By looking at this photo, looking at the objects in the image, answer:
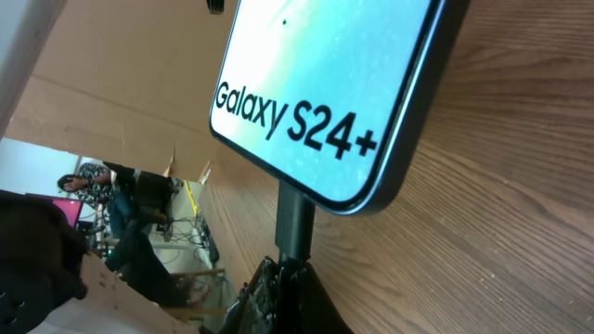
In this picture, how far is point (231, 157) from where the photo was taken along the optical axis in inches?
30.93

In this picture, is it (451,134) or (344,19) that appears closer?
(344,19)

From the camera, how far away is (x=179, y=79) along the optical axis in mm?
736

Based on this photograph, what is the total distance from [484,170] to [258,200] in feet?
1.399

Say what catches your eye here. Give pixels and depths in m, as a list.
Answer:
- connector (296,218): 0.084 m
- phone (324,83): 0.063 m

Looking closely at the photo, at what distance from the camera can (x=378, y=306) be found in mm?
358

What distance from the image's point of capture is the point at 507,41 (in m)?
0.317

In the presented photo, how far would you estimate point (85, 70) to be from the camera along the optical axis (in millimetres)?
640

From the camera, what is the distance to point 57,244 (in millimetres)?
224

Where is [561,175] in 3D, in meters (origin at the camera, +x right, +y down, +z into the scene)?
(0.229, 0.009, 0.255)

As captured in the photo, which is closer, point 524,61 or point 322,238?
point 524,61

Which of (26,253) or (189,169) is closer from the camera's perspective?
(26,253)

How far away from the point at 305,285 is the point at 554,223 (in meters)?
0.280

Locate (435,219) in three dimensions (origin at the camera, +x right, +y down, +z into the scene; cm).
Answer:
(15.6, 5.9, 33.0)

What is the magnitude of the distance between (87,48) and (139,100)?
0.468 ft

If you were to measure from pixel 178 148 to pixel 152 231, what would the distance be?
9.362 feet

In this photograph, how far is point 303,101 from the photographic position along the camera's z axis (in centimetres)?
6.8

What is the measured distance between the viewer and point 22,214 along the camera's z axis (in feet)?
0.745
